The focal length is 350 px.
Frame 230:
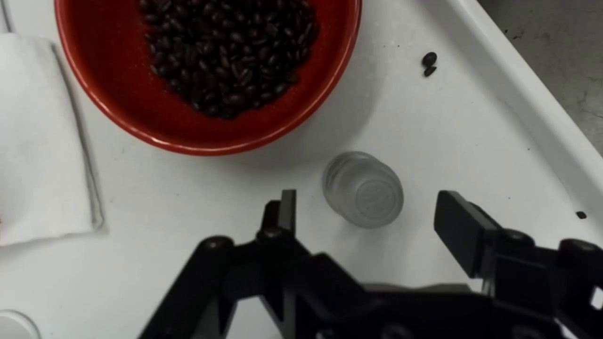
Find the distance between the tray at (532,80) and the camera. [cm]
20.3
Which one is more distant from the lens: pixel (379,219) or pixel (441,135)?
pixel (441,135)
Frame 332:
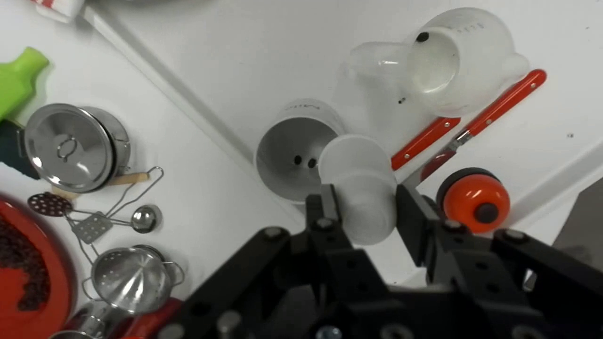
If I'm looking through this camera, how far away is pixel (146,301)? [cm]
44.2
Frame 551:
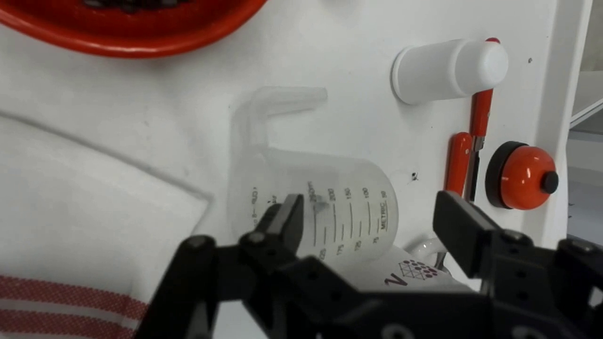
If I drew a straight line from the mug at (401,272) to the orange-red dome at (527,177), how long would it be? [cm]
17.4
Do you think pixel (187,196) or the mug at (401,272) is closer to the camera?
pixel (187,196)
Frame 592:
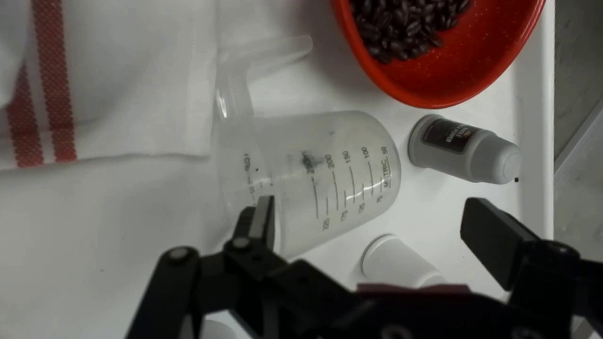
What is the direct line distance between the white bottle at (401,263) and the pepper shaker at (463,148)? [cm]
10.4
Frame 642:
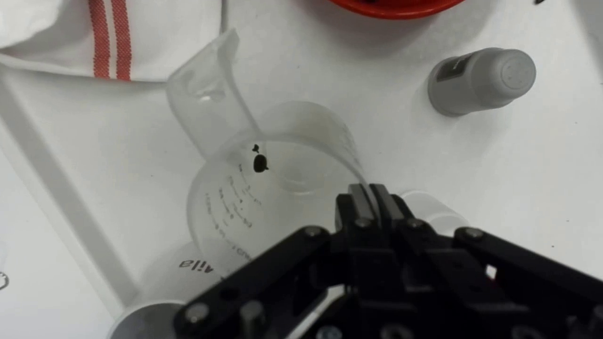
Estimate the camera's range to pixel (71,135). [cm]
27.8
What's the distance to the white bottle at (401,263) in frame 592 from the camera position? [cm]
27.9
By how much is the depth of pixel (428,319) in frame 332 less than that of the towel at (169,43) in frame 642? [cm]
17.1
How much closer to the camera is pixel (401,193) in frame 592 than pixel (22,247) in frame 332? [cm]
15.2
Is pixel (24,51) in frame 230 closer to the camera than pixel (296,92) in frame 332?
Yes.
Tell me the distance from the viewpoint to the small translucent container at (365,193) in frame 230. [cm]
16.7
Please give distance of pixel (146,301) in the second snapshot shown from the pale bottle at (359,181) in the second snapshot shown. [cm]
38.8
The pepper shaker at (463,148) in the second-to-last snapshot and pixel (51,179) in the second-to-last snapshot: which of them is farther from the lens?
pepper shaker at (463,148) in the second-to-last snapshot
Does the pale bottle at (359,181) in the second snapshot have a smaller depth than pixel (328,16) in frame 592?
Yes.
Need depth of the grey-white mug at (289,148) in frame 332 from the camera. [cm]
37.8
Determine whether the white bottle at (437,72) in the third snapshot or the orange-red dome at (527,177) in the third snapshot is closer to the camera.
white bottle
